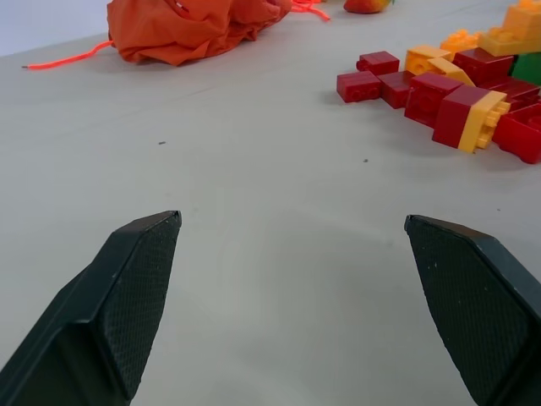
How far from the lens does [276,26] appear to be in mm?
515

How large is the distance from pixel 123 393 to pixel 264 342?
7.2cm

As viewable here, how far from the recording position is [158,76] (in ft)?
1.312

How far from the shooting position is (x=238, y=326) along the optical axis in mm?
137

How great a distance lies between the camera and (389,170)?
21.9 centimetres

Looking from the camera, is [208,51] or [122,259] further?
[208,51]

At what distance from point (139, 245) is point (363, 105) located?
0.264 meters

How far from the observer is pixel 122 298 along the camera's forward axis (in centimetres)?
6.3

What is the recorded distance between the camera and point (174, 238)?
0.097m

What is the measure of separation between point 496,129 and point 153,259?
0.233 metres

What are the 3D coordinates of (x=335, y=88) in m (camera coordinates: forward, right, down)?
(0.323, 0.062, -0.113)

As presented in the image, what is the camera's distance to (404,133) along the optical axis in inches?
9.93

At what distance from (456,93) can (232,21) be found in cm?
32.7

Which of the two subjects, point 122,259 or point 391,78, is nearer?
point 122,259

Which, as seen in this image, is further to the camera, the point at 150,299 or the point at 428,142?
the point at 428,142

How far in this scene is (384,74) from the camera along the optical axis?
1.066 feet

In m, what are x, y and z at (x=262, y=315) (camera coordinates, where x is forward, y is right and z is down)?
(0.141, -0.004, 0.047)
